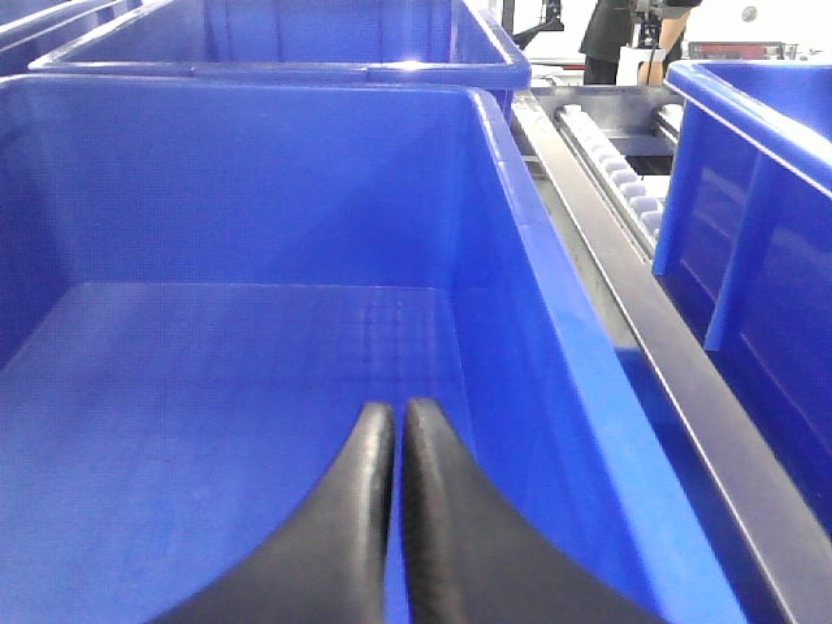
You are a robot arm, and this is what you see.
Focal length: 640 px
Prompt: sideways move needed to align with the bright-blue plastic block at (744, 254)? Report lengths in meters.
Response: right 0.218 meters

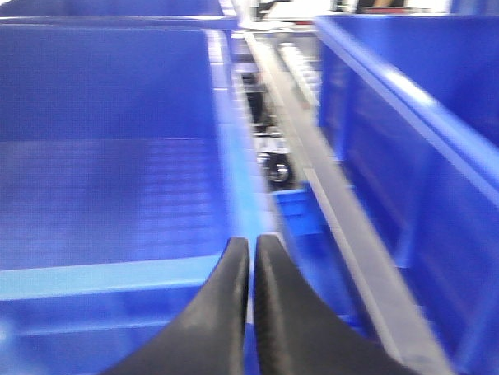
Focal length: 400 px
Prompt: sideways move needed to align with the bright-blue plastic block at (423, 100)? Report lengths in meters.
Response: right 0.138 meters

